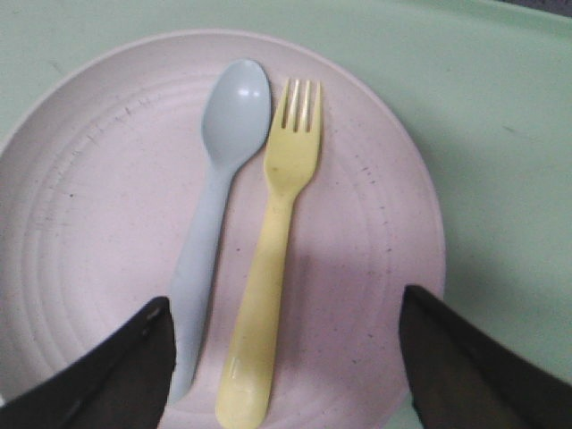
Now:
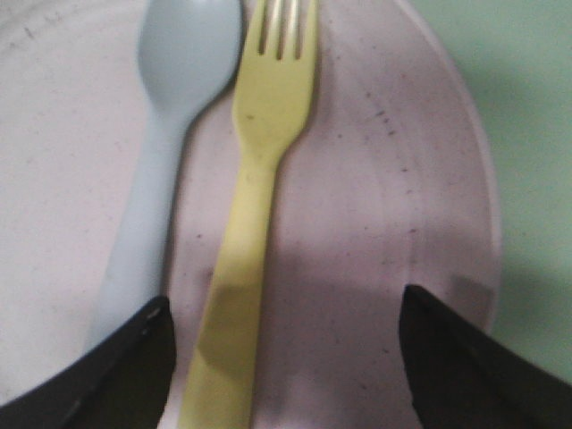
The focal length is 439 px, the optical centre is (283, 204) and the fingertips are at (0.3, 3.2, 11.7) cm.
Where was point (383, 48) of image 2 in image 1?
[365, 126]
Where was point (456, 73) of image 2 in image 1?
[412, 144]
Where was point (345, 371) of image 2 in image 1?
[341, 349]
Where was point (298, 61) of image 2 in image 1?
[309, 133]
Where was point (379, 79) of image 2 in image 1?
[363, 146]
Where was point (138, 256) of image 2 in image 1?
[198, 261]
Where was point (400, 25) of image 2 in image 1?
[376, 112]
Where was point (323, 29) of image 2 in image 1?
[325, 113]
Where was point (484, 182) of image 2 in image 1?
[434, 215]
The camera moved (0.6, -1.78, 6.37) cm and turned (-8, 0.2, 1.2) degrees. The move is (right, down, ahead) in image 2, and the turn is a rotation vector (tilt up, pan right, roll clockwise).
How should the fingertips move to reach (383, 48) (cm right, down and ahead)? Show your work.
Match in image 1: (365, 126)
Lens distortion: small
Corrected for the turn = (365, 126) rotated by (8, -0.2, -1.2) degrees = (364, 59)
Shift in x = 364 − 383 = -19 px
Pixels from centre = 364 − 283 = 81 px
Depth = (focal length × move right − pixels from centre × move ahead) ÷ shift = (439 × 0.6 − 81 × 6.37) ÷ (-19) = (263.4 − 515.97) ÷ (-19) = -252.57 ÷ (-19) = 13.3 cm
Right of the camera = (x − centre x) × depth ÷ focal length = (383 − 283) × 13.3 ÷ 439 = 3.0 cm
Down from the camera = (y − centre y) × depth ÷ focal length = (48 − 204) × 13.3 ÷ 439 = -4.7 cm
From the fingertips = (right, down, depth) − fingertips = (3.0, -4.7, 13.3) − (0.3, 3.2, 11.7) = (2.7, -7.9, 1.6) cm
Between the fingers? no
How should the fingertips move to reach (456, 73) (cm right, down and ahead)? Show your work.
Match in image 1: (412, 144)
Lens distortion: small
Corrected for the turn = (412, 144) rotated by (8, -0.2, -1.2) degrees = (412, 77)
Shift in x = 412 − 456 = -44 px
Pixels from centre = 412 − 283 = 129 px
Depth = (focal length × move right − pixels from centre × move ahead) ÷ shift = (439 × 0.6 − 129 × 6.37) ÷ (-44) = (263.4 − 821.73) ÷ (-44) = -558.33 ÷ (-44) = 12.7 cm
Right of the camera = (x − centre x) × depth ÷ focal length = (456 − 283) × 12.7 ÷ 439 = 5.0 cm
Down from the camera = (y − centre y) × depth ÷ focal length = (73 − 204) × 12.7 ÷ 439 = -3.8 cm
From the fingertips = (right, down, depth) − fingertips = (5.0, -3.8, 12.7) − (0.3, 3.2, 11.7) = (4.7, -7.0, 1.0) cm
Between the fingers? no
